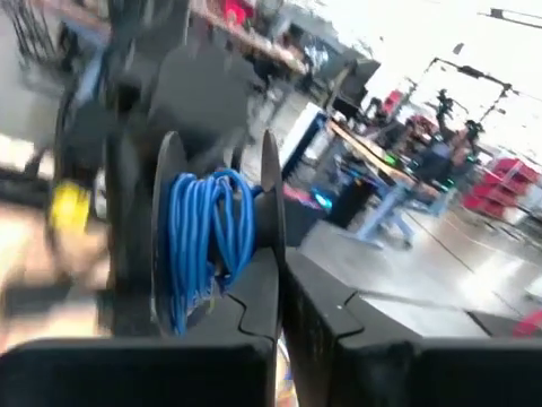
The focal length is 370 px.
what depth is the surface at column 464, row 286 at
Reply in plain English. It's roughly 3827 mm from the lens.
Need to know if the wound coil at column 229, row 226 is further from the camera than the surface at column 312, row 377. yes
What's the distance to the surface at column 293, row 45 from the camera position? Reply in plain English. Approximately 4762 mm.
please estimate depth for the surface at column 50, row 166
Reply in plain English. Depth: 559 mm.
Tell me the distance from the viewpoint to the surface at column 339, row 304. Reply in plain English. Its depth is about 69 mm.
